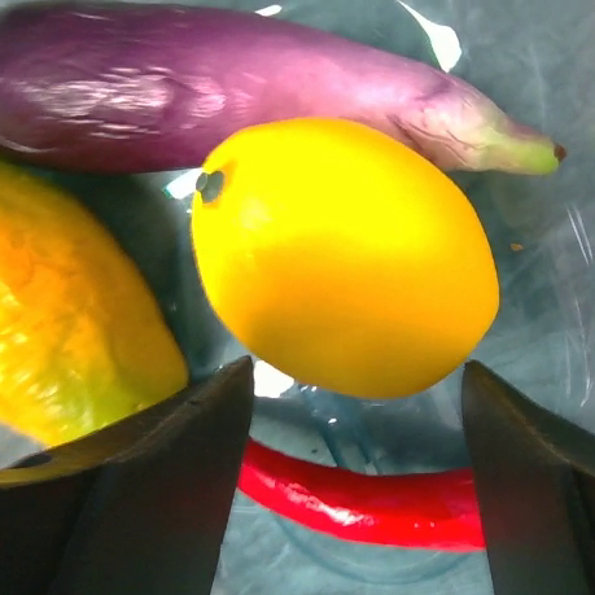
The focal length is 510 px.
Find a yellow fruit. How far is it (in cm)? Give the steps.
Location: (344, 258)
Endpoints: (204, 166), (473, 345)
Size in pixels = sqrt((473 - 204)^2 + (345 - 166)^2) = 323 px
Actual size: about 8.0 cm
Distance = focal length * actual size / size in pixels = 510 * 8.0 / 323 = 12.6 cm
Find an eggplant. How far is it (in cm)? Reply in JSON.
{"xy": [87, 87], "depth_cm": 12.7}
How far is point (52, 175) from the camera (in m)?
0.175
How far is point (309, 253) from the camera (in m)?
0.117
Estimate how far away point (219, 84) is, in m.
0.126
